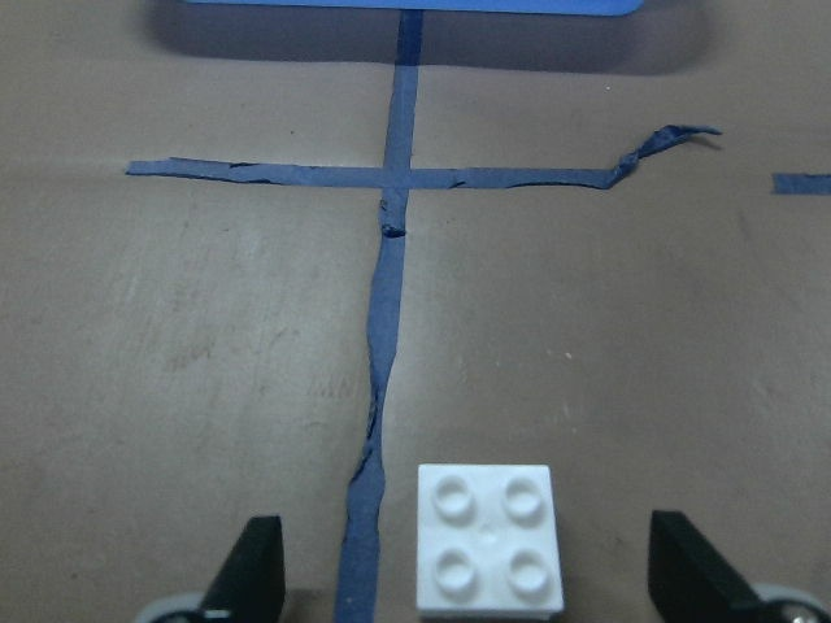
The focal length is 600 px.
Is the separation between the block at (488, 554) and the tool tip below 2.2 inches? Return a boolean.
True

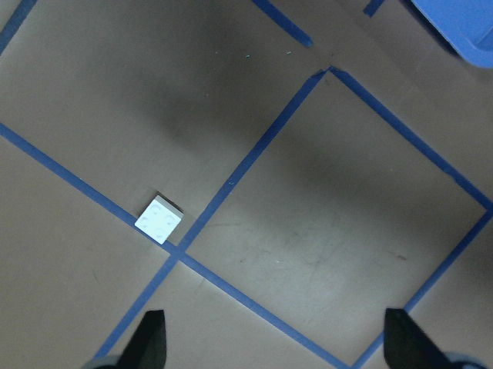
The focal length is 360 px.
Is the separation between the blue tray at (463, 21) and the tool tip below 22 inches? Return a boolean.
True

